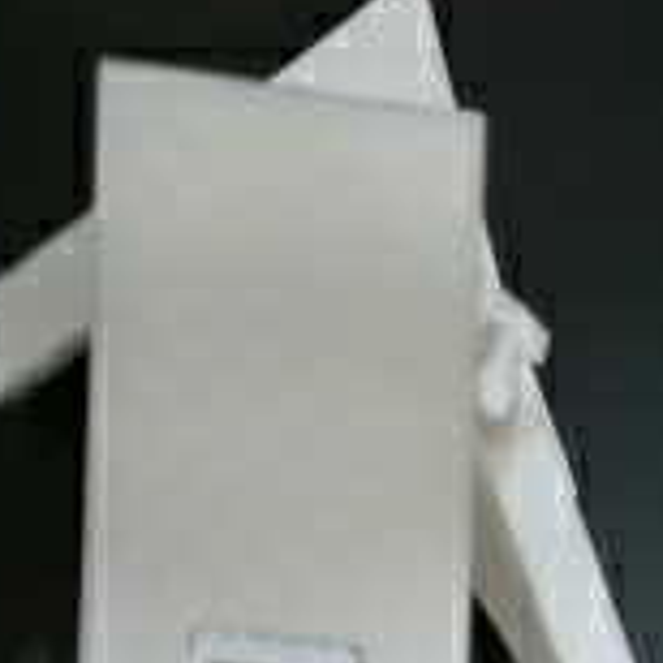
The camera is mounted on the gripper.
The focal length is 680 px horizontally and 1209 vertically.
> I'd like the distance from the camera to the spot at <152, 617>. Measure in millimeters. A rough figure will do.
100
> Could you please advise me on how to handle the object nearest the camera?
Hold it gently by its sides.
> Guess how far the spot at <195, 234> is from the lens. Measure in millimeters. A rough figure will do.
101
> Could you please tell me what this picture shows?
A large, pale rectangular object with a flat face stands in front of other pale, angular pieces against a very dark background.
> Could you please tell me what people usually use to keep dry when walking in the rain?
An umbrella or a raincoat.
> What's the camera's distance to the point at <277, 350>? Measure in millimeters. A rough figure will do.
101
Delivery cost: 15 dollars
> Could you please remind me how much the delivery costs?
The delivery costs 15 dollars.
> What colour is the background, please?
Black or very dark grey.
